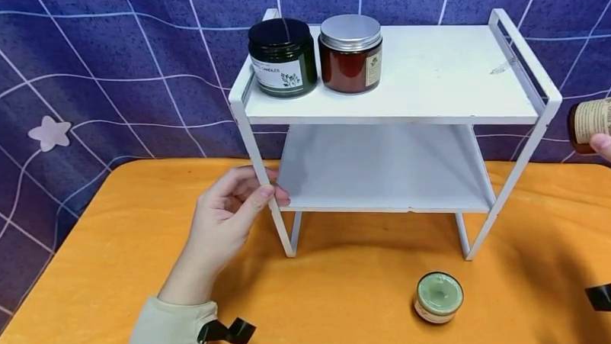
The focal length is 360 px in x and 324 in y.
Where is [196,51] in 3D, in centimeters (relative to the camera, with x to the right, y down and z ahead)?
(-14.9, -18.5, 51.8)

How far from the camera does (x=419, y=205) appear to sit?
454 millimetres

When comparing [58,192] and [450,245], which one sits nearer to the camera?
[450,245]

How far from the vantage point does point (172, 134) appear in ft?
2.316

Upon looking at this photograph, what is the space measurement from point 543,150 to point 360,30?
1.721 ft

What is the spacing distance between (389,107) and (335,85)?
0.060 meters

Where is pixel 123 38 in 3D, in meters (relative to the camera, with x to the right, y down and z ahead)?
(-0.254, -0.210, 0.539)

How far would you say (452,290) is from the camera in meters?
0.469

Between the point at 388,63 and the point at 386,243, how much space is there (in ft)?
1.104

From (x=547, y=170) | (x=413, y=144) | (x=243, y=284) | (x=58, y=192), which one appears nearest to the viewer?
(x=413, y=144)

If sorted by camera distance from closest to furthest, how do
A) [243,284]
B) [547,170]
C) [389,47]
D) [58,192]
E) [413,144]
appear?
[389,47], [413,144], [243,284], [547,170], [58,192]

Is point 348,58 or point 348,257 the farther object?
point 348,257

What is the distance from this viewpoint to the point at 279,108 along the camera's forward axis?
0.353 metres

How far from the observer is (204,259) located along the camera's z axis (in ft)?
1.354

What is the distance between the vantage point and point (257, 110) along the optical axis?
352 millimetres

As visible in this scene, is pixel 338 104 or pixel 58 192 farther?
pixel 58 192

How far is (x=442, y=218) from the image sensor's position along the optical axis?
2.015ft

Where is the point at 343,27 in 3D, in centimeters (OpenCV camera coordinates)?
(3.4, -14.4, 31.9)

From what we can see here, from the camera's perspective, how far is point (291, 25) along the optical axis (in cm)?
32.3

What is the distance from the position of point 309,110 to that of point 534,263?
46.1cm

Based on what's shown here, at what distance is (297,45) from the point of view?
1.077 feet

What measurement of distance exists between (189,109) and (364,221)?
366 mm

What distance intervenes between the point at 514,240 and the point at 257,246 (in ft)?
1.400
